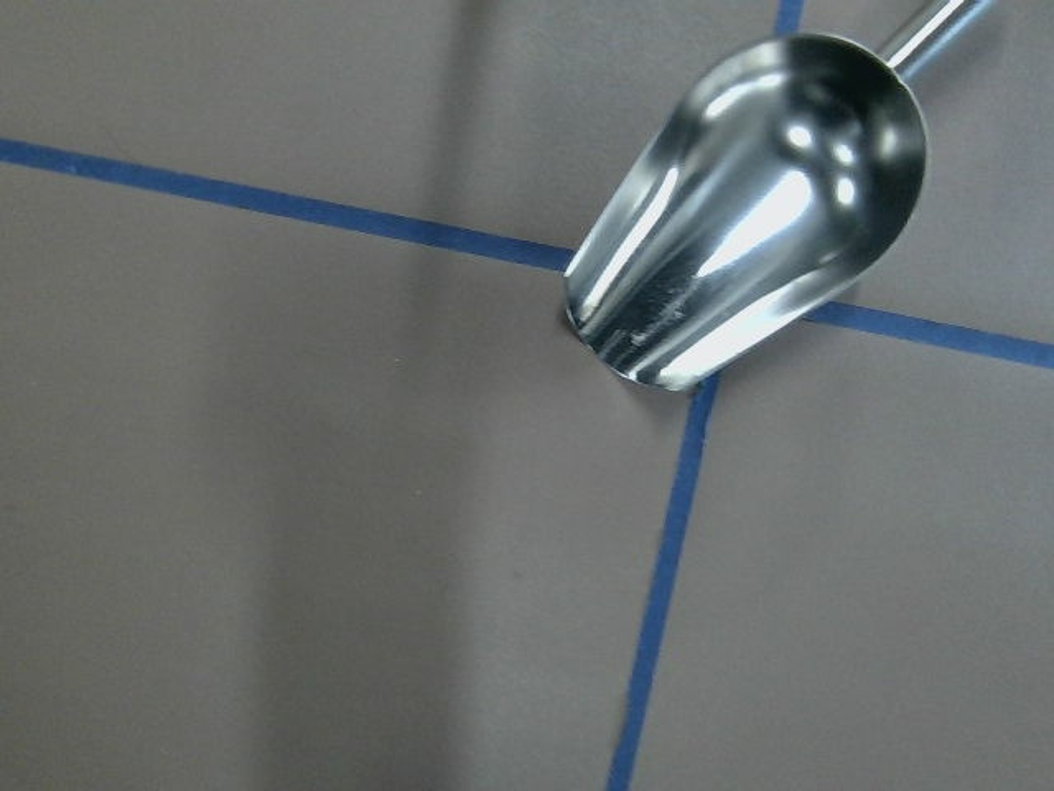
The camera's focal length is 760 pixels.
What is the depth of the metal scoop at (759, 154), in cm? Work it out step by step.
Actual span ≈ 9.8 cm
Edges: (690, 90), (874, 263)
Span in the image = √((874 - 690)² + (263 - 90)²) = 253 px
Distance from the camera = focal length × actual span / span in the image = 760 × 9.8 / 253 = 29.4 cm
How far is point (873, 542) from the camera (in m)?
0.335
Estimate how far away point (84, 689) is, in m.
0.342
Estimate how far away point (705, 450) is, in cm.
33.4
